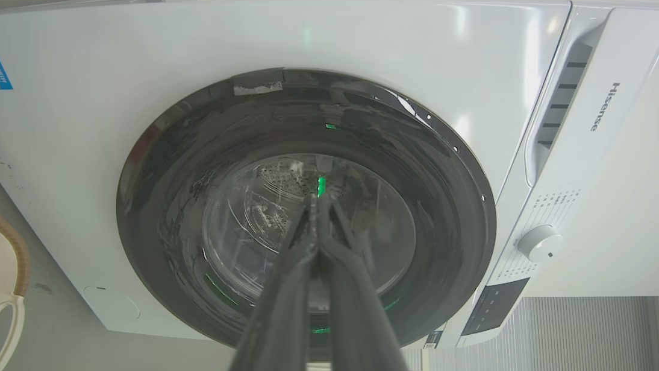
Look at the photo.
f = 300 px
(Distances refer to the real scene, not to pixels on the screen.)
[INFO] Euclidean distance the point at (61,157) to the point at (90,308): 382mm
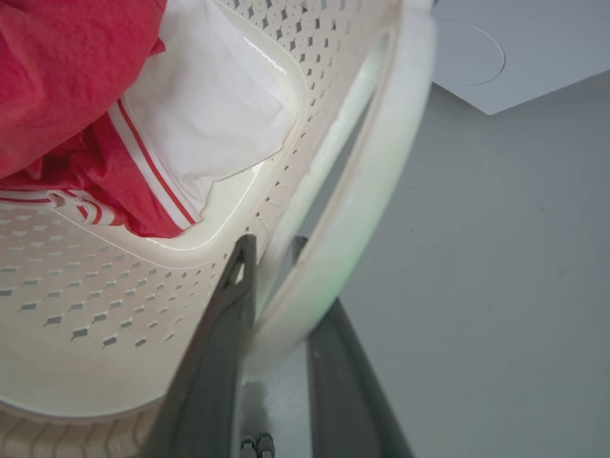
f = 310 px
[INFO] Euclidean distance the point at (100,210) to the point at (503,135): 525mm
